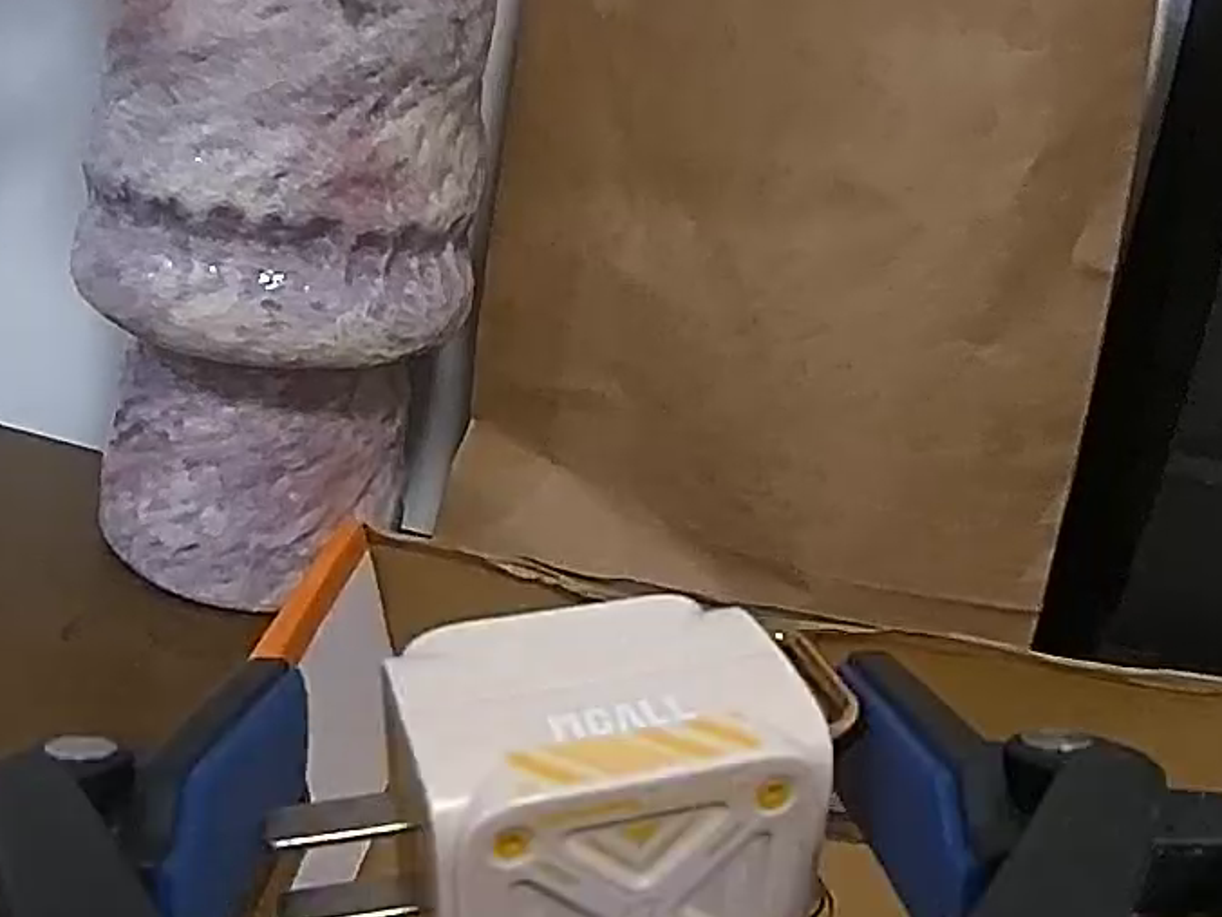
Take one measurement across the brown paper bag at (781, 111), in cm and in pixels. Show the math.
Physical size: about 20.4 cm
Edges: (514, 69), (1132, 166)
Size in pixels = sqrt((1132 - 514)^2 + (166 - 69)^2) = 626 px
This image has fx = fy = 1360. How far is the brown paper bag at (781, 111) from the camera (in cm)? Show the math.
Depth = focal length * physical size / size in pixels = 1360 * 20.4 / 626 = 44.3 cm
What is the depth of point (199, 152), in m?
0.378
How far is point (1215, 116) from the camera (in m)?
0.372
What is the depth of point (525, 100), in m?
0.445
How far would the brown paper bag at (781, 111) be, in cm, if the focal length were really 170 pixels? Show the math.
Depth = focal length * physical size / size in pixels = 170 * 20.4 / 626 = 5.5 cm
